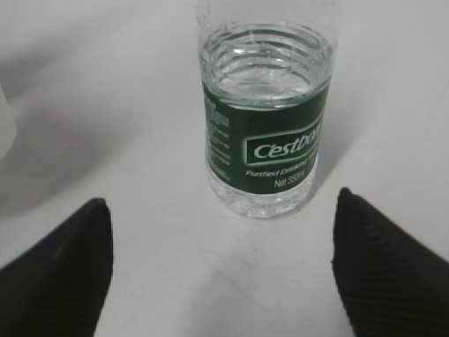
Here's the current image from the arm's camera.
end effector to the bottle at (267, 11) axial (centimetres): 29
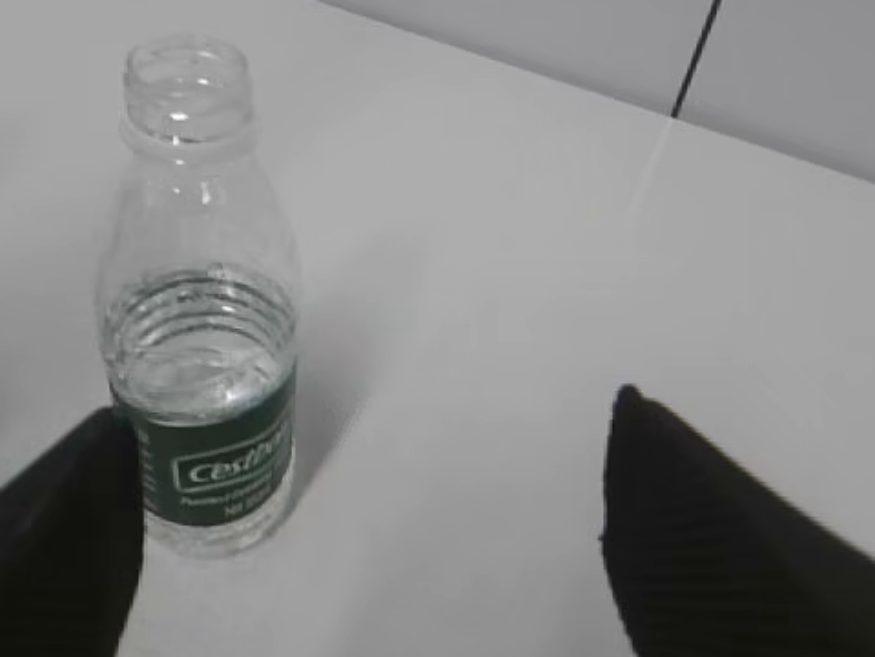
end effector to the bottle axial (centimetres): 11
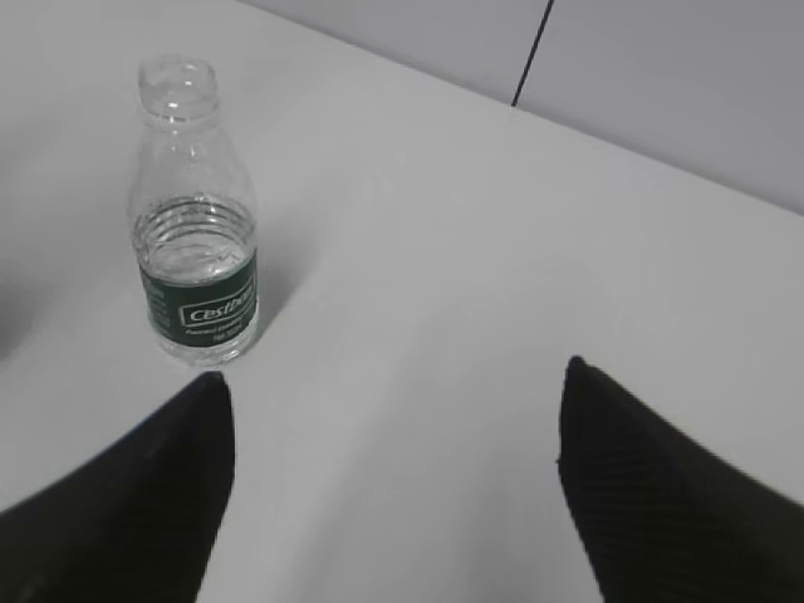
end effector to the bottle axial (centimetres): 16
